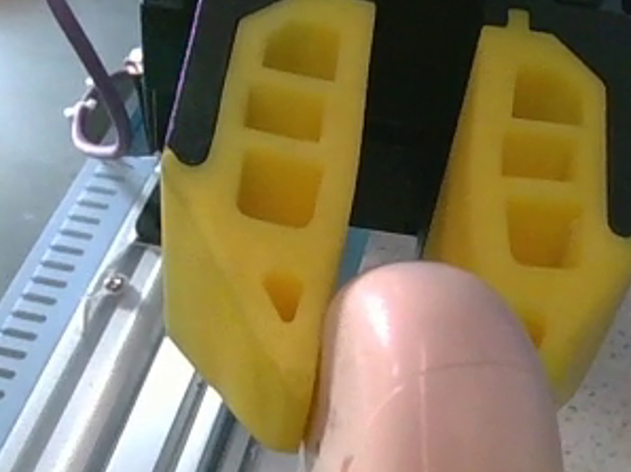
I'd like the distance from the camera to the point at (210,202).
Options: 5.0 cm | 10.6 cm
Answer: 10.6 cm
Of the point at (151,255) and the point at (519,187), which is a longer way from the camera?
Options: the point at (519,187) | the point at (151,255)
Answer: the point at (151,255)
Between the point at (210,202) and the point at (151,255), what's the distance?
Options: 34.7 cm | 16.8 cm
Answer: 34.7 cm
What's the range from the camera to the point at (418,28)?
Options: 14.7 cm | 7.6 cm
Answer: 14.7 cm
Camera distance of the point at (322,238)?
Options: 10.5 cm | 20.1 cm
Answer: 10.5 cm
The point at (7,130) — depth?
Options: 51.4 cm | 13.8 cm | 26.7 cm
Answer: 51.4 cm
